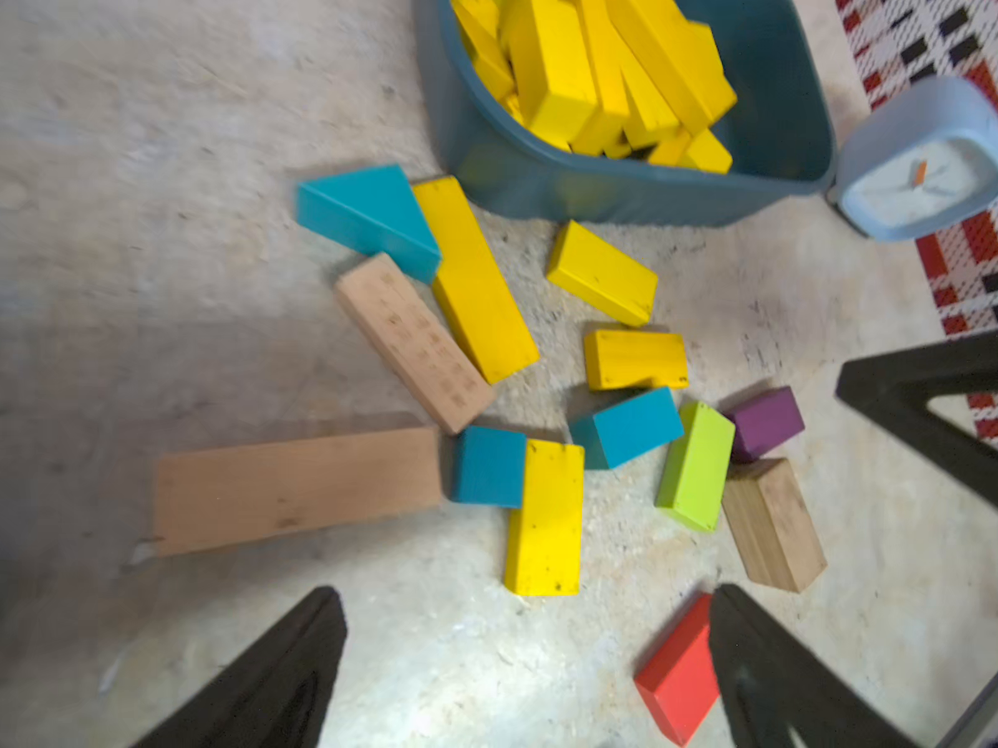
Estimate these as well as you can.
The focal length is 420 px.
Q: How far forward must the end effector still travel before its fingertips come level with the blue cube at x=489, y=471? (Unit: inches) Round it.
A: around 3in
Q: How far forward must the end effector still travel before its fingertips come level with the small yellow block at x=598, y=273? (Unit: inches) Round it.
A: around 6in
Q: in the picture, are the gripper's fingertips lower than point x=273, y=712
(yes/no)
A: no
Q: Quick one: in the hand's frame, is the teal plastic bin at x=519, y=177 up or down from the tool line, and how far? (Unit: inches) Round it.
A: 3in up
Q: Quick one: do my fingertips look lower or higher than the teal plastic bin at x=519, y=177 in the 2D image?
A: lower
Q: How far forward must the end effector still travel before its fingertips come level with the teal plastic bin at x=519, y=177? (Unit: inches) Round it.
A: around 5in
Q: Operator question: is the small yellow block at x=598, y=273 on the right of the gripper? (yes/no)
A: yes
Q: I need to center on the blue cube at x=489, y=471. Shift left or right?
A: left
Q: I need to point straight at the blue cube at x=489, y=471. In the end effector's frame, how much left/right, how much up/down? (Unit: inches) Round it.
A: 1in left, then 1in down
